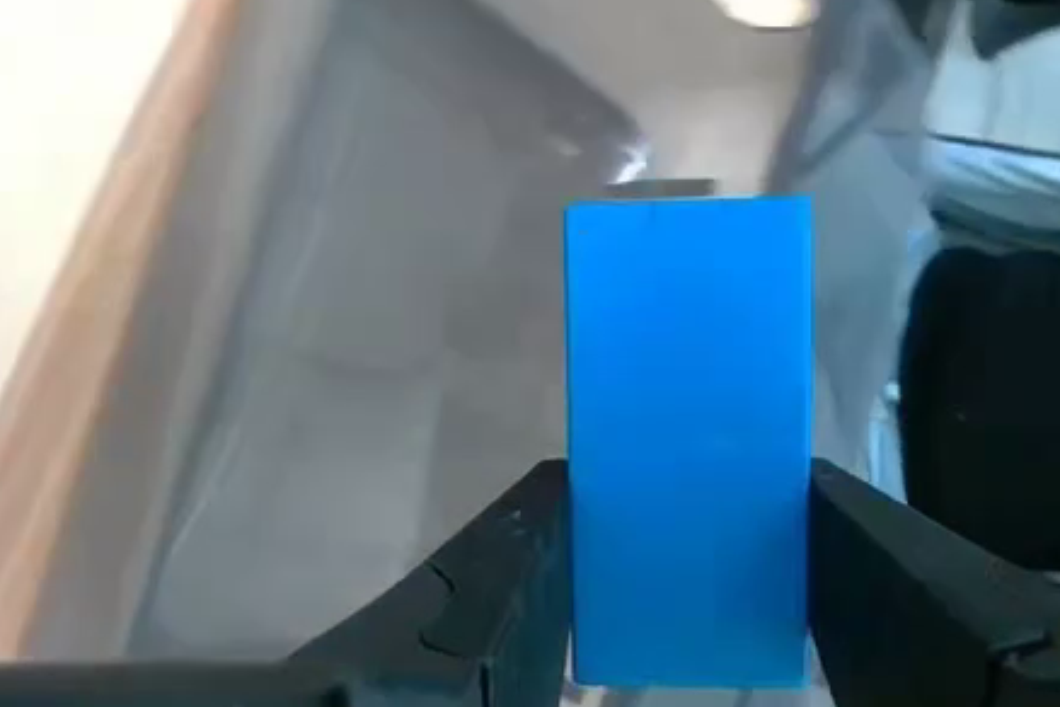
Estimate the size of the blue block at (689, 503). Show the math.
Physical size ≈ 5.6 cm
Edges: (689, 199), (689, 686)
Size in pixels = 686 - 199 = 487 px
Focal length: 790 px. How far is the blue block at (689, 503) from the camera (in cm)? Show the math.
Depth = focal length * physical size / size in pixels = 790 * 5.6 / 487 = 9.1 cm
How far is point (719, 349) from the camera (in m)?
0.090
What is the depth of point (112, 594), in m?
0.140
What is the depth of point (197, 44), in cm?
14.0
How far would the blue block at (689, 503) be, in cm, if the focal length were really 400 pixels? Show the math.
Depth = focal length * physical size / size in pixels = 400 * 5.6 / 487 = 4.6 cm
